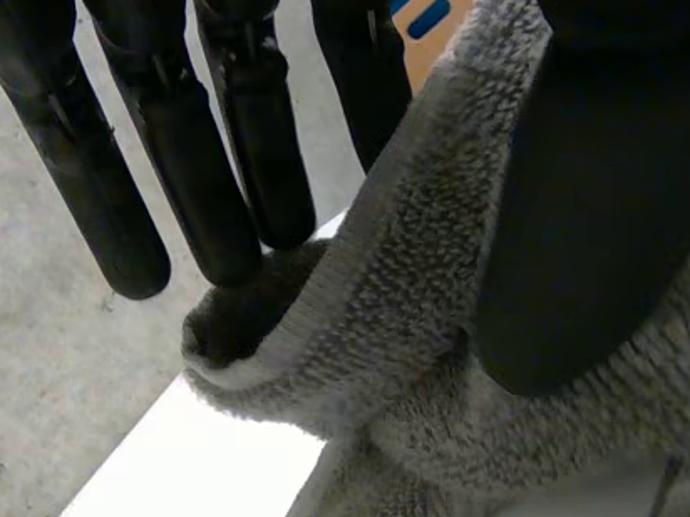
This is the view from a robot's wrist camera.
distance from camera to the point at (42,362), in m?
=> ~0.615 meters
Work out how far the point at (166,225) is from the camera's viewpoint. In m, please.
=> ~0.798 meters
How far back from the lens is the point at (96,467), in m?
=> ~0.602 meters
